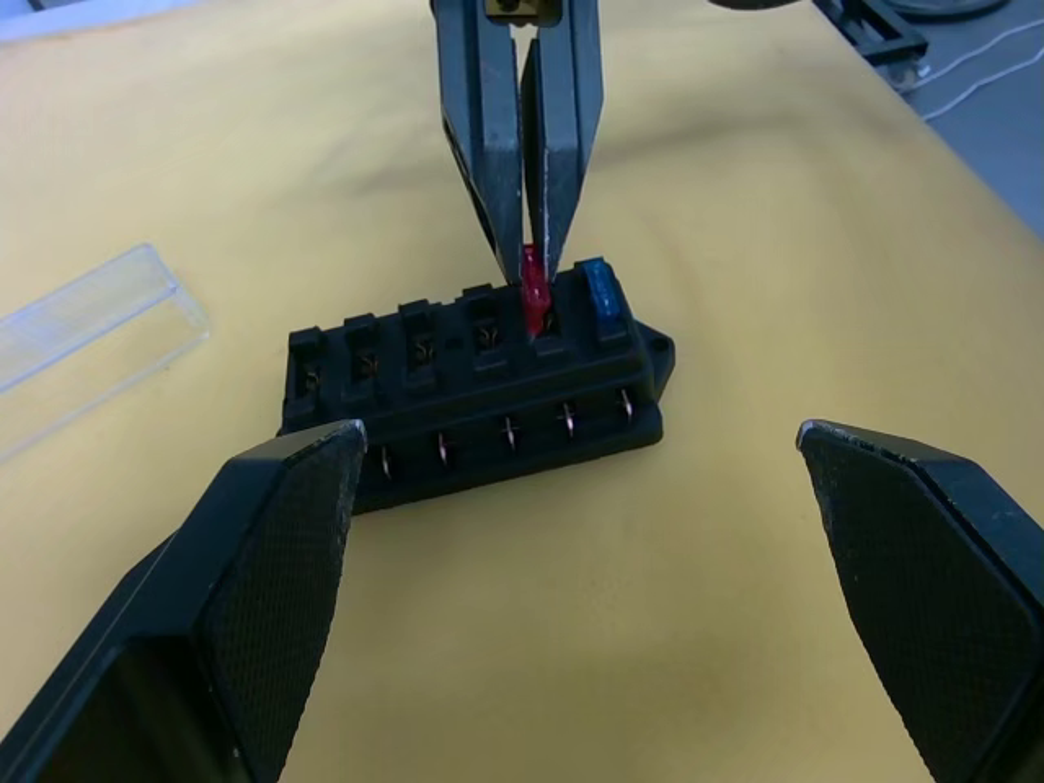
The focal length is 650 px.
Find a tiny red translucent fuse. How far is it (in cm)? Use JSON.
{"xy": [535, 307], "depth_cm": 15.1}
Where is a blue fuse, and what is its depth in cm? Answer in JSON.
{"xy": [606, 291], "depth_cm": 14.9}
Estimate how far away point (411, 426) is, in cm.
14.8
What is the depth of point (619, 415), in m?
0.156
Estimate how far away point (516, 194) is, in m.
0.142
